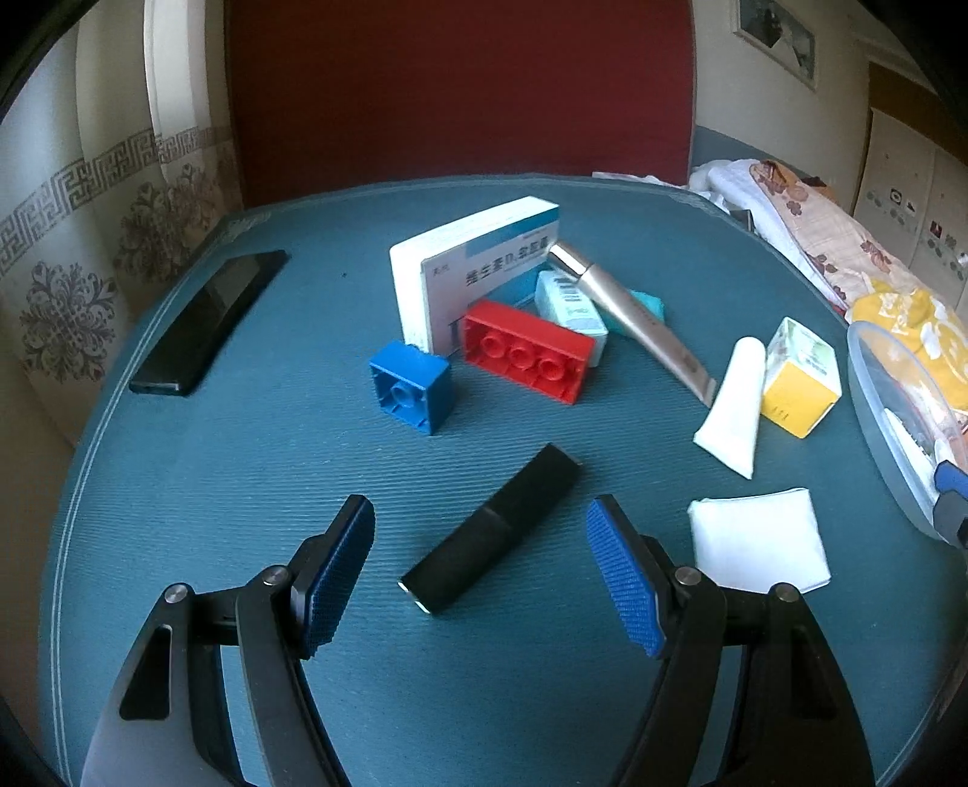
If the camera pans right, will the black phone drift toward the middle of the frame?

no

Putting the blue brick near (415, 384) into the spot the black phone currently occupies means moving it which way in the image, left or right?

left

